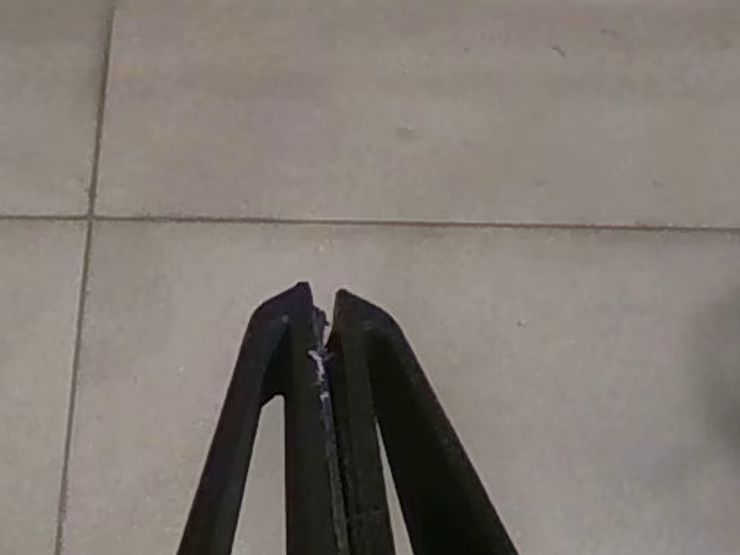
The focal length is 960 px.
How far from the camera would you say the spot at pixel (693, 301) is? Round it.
Approximately 77 centimeters
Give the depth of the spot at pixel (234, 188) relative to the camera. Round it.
Approximately 77 centimeters
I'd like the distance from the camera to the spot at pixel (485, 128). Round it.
Approximately 81 centimeters
